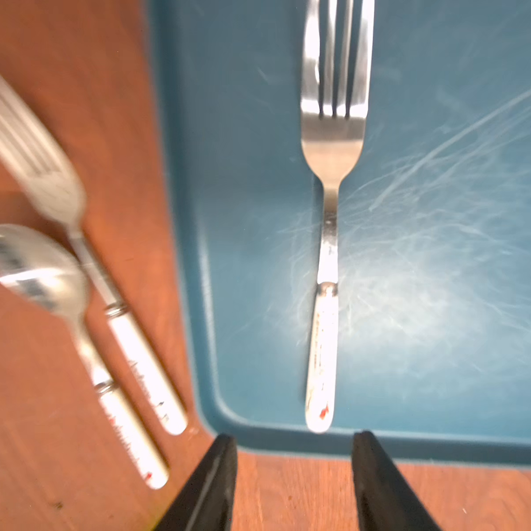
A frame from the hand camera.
| the extra spoon at x=35, y=271 depth | 6 in. |
| the extra spoon at x=35, y=271 offset from gripper (L/R) | 5 in left. |
| the extra spoon at x=35, y=271 vertical offset from gripper line, tool frame | 1 in up. |
